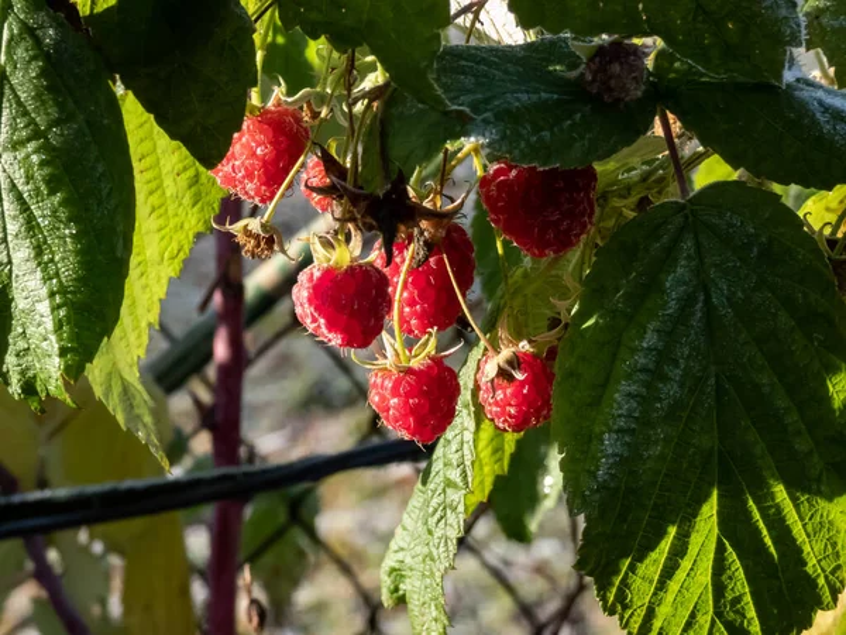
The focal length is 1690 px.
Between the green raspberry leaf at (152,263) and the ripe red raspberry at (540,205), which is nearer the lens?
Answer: ripe red raspberry
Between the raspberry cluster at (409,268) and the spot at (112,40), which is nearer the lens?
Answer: spot at (112,40)
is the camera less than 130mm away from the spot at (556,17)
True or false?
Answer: False
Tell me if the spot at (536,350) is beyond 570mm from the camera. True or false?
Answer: False
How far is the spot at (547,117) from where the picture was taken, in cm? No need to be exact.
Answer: 25
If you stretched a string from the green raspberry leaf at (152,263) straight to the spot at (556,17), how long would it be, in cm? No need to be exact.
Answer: 10
